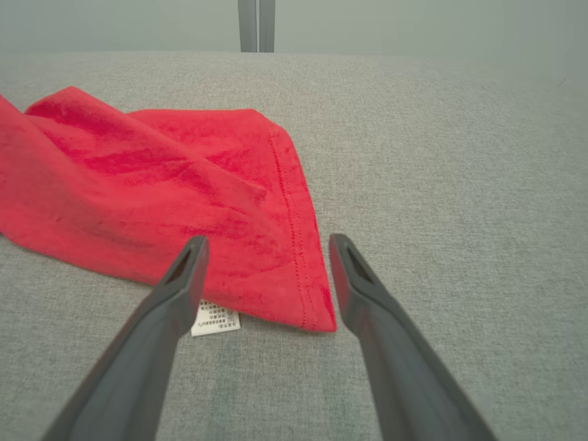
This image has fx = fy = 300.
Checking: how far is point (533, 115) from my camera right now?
0.316 metres

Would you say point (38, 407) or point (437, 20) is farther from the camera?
point (437, 20)

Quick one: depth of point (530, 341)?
0.174 metres

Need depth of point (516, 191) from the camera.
0.240 metres

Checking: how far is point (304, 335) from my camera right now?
0.161 metres

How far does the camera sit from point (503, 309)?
0.182 metres

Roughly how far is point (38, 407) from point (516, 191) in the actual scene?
0.328 metres

